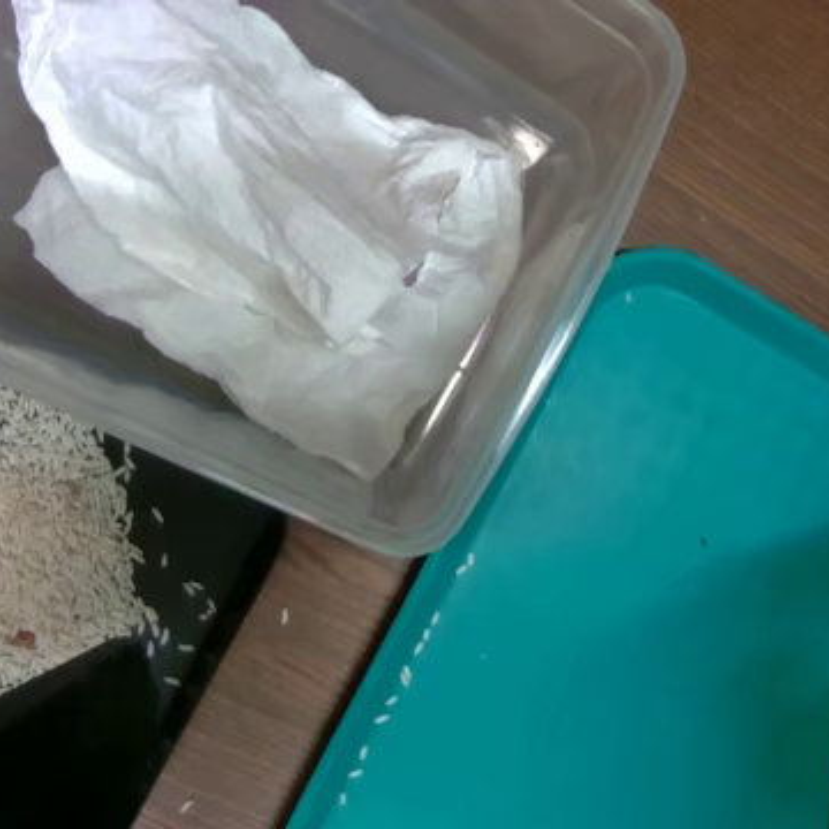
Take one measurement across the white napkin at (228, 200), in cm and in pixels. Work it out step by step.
Real size: about 12.0 cm
Edges: (152, 339), (305, 60)
Apparent size = sqrt((305 - 152)^2 + (339 - 60)^2) = 318 px
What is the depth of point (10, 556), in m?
0.290
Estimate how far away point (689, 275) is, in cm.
33.6
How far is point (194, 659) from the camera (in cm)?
30.7
